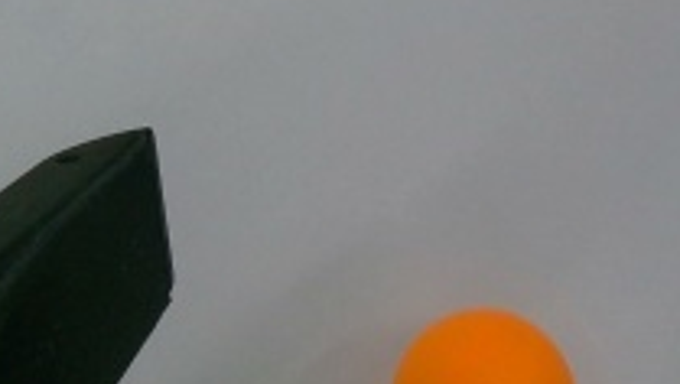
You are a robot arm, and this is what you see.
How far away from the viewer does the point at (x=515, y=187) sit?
211 mm.
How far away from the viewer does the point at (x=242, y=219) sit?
202 mm.
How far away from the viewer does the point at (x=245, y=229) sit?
200 mm.
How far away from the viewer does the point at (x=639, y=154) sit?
219 mm.
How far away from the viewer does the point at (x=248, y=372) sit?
178 mm.
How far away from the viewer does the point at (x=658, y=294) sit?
192 mm.
